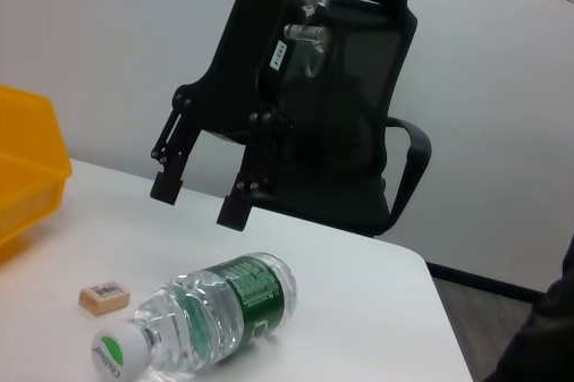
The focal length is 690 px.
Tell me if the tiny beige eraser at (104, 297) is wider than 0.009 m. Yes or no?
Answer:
Yes
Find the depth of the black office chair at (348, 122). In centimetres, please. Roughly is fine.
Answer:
Its depth is about 222 cm.
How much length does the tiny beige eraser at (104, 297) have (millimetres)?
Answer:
Estimated 37 mm.
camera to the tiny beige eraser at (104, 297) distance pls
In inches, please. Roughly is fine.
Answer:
Somewhere near 20 in.
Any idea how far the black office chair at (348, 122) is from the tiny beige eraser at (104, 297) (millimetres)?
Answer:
Looks like 1791 mm.
